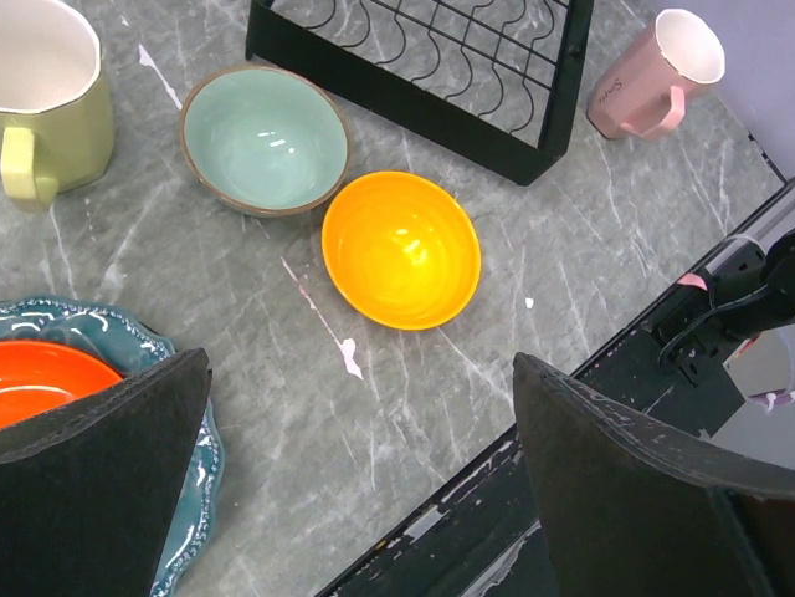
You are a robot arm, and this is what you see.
Seen from the wrist camera, is moving the yellow mug at (13, 49) toward the pale green bowl at (265, 142) a move to the right or to the left?
[1] left
[2] right

[2] right

Identify which of the orange-yellow bowl at (400, 241) and the teal plate at (96, 328) is farther from the gripper's fingertips.
[1] the orange-yellow bowl
[2] the teal plate

[1] the orange-yellow bowl

When the teal plate at (96, 328) is moved to the pale green bowl at (265, 142), is the motion up or down in the image?
[1] up
[2] down

[1] up

Should the yellow mug at (13, 49) go down or up in the frame in order to reach the teal plate at (96, 328)?
[1] down
[2] up

[1] down

